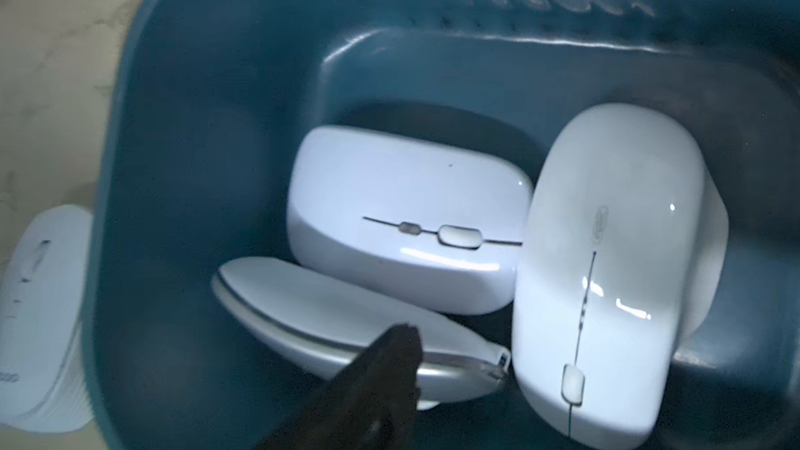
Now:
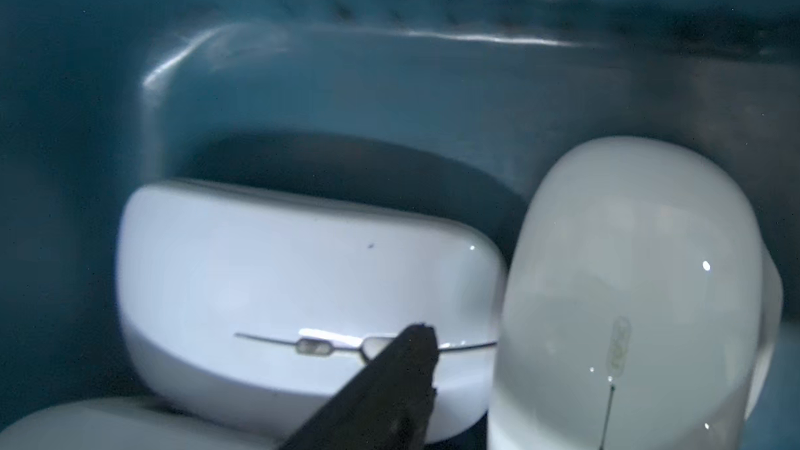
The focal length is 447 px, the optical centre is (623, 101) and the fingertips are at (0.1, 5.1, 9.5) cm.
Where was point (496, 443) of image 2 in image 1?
[519, 297]
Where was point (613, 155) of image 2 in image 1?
[606, 110]
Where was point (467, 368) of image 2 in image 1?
[504, 257]
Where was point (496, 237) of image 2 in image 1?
[529, 171]
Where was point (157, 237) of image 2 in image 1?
[321, 158]
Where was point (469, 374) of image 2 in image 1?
[505, 262]
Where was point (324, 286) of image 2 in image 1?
[419, 189]
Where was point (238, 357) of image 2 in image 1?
[361, 235]
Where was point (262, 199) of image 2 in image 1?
[387, 135]
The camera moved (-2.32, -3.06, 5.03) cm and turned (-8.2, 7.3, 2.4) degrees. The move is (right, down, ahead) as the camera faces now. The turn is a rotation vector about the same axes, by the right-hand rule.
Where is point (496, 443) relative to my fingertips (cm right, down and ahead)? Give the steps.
Same point in image 1: (519, 297)
Lens distortion: small
Corrected for the turn = (519, 297) rotated by (8.2, -7.3, -2.4) degrees = (471, 236)
Disparity in y = 236 - 443 = -207 px
Pixels from centre = 236 - 101 = 135 px
Depth = (focal length · move down - pixels from centre · move ahead) / disparity = (447 · (-3.06) - 135 · 5.03) / (-207) = (-1367.82 - 679.05) / (-207) = -2046.87 / (-207) = 9.9 cm
Right of the camera ≈ -2.8 cm
Down from the camera ≈ 7.1 cm
From the fingertips = (right, down, depth) - fingertips = (-2.8, 7.1, 9.9) - (0.1, 5.1, 9.5) = (-2.9, 2.0, 0.4) cm
Would the fingertips close on that exact spot? no
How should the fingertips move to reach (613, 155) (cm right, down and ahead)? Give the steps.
Same point in image 1: (606, 110)
Lens distortion: small
Corrected for the turn = (606, 110) rotated by (8.2, -7.3, -2.4) degrees = (547, 47)
Disparity in y = 47 - 155 = -108 px
Pixels from centre = 47 - 101 = -54 px
Depth = (focal length · move down - pixels from centre · move ahead) / disparity = (447 · (-3.06) - (-54) · 5.03) / (-108) = (-1367.82 - (-271.62)) / (-108) = -1096.2 / (-108) = 10.2 cm
Right of the camera = (x - centre x) · depth / focal length = (613 - 623) · 10.2 / 447 = -0.2 cm
Down from the camera = (y - centre y) · depth / focal length = (155 - 101) · 10.2 / 447 = 1.2 cm
From the fingertips = (right, down, depth) - fingertips = (-0.2, 1.2, 10.2) - (0.1, 5.1, 9.5) = (-0.3, -3.9, 0.7) cm
Would the fingertips close on that exact spot? no
